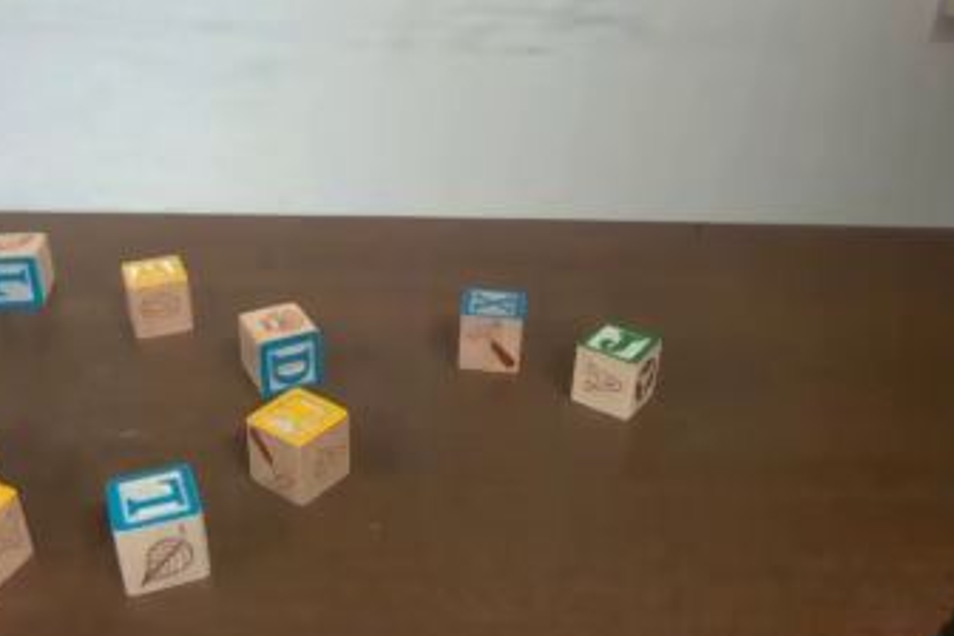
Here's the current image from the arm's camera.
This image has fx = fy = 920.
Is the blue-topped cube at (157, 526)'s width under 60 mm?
yes
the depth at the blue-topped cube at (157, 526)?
315 mm
